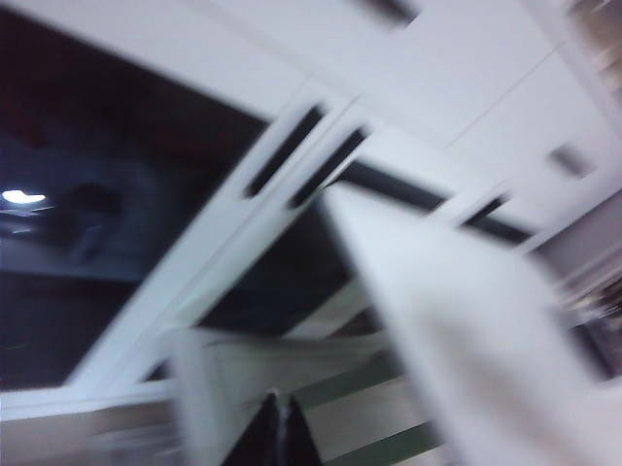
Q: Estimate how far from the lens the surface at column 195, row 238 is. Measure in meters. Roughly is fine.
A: It's about 0.63 meters away.
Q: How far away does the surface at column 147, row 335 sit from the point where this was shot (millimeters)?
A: The depth is 824 millimeters.
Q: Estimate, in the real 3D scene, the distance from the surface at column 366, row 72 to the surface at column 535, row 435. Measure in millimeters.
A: Roughly 453 millimeters in a straight line.
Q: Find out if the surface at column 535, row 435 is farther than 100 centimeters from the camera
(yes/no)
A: No
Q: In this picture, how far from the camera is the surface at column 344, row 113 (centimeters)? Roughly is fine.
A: It's roughly 53 centimeters from the lens.
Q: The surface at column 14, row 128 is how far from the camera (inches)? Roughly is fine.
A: It's roughly 16 inches from the lens.
